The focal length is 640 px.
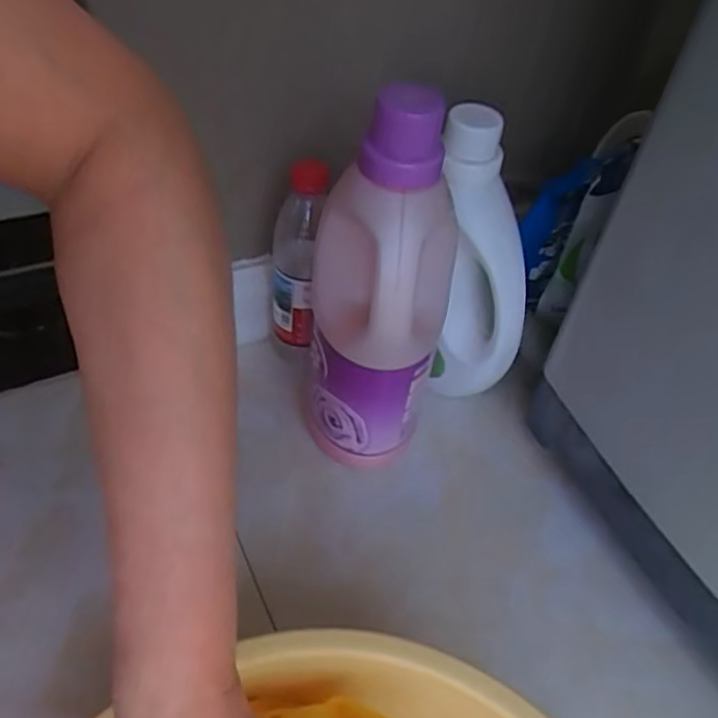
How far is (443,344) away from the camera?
0.596 m

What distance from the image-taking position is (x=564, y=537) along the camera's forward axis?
1.824 ft

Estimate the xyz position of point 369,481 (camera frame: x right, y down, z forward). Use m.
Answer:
(0.010, 0.113, 0.582)

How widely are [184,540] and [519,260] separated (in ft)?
1.372

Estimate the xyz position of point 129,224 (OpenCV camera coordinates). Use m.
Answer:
(-0.086, -0.050, 0.239)

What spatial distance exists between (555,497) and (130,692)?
1.533 ft

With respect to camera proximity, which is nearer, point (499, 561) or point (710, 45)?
point (710, 45)

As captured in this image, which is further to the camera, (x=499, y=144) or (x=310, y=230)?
(x=310, y=230)

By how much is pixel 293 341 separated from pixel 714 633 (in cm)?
42.7

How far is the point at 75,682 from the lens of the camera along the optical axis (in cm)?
44.8

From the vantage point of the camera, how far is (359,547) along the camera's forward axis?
55.5 cm

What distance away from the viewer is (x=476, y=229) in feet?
1.770

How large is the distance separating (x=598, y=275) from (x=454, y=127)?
173 millimetres

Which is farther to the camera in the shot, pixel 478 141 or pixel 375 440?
pixel 375 440

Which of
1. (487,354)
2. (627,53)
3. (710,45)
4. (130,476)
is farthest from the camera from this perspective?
(627,53)

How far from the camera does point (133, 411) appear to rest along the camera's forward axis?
0.747 feet

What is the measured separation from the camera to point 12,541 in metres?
0.519

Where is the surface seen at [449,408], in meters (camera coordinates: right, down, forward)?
(0.094, 0.051, 0.658)

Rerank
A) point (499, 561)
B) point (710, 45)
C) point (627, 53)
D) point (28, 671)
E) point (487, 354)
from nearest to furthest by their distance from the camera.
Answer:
point (710, 45)
point (28, 671)
point (499, 561)
point (487, 354)
point (627, 53)

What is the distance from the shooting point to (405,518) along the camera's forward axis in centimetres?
56.6

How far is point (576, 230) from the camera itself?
23.91 inches

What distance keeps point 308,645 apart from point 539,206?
453 mm

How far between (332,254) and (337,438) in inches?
6.95
